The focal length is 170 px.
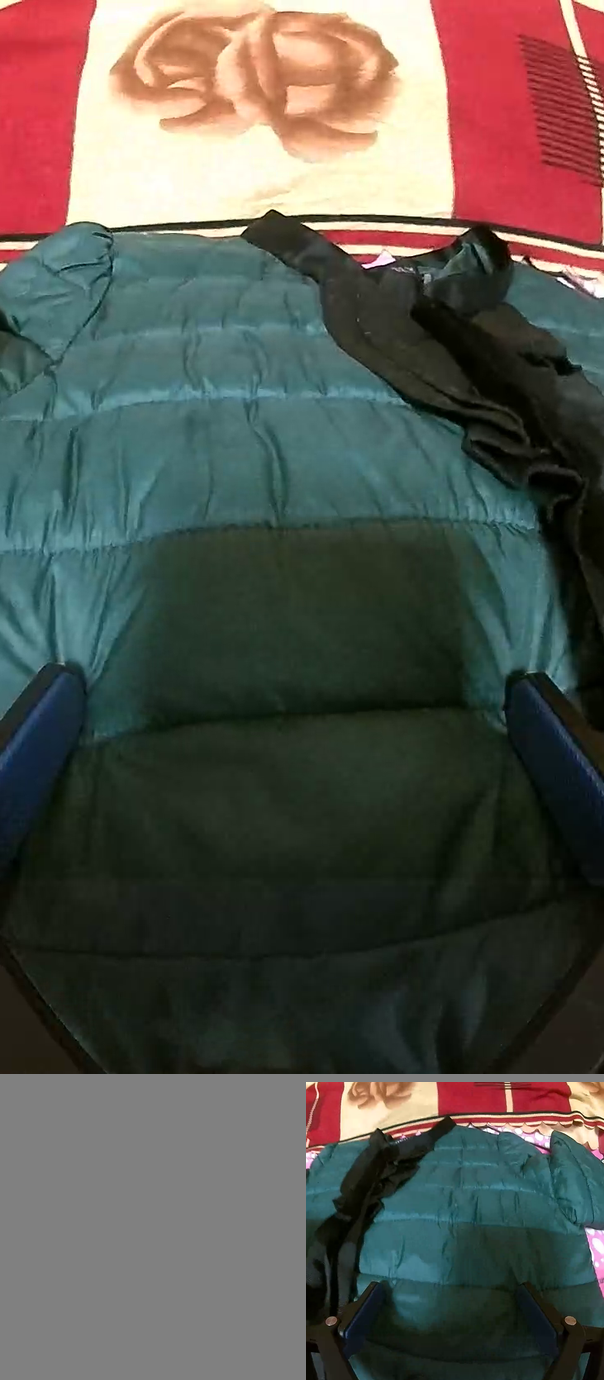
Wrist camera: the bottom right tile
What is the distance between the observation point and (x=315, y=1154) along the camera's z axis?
13.61 inches

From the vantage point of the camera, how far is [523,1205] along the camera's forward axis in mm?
152

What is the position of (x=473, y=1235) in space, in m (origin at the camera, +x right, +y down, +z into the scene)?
(0.014, 0.003, 0.131)

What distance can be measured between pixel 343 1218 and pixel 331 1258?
4.2 centimetres

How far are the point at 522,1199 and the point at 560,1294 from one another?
94mm

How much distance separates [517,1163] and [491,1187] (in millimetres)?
72

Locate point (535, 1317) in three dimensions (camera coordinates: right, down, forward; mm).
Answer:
(44, 46, 78)

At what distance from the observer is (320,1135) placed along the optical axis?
0.320 meters

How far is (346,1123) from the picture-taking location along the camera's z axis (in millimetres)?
314

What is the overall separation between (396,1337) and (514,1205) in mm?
141

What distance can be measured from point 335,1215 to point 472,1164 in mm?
169

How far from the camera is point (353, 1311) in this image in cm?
7.3

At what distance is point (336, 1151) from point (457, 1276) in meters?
0.350

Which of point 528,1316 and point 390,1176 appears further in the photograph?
point 390,1176

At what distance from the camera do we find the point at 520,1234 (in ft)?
0.432

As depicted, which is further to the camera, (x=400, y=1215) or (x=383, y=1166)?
(x=383, y=1166)

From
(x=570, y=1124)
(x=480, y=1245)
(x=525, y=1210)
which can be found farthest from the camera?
(x=570, y=1124)

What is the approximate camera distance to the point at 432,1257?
0.389 ft

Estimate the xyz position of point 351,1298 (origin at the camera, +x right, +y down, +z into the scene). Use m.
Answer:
(-0.073, 0.047, 0.101)

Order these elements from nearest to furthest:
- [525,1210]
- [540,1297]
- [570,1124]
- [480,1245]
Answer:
[540,1297]
[480,1245]
[525,1210]
[570,1124]

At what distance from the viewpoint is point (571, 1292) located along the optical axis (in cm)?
10.0

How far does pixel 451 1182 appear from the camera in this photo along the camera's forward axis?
17.7 cm

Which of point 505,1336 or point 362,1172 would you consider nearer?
point 505,1336
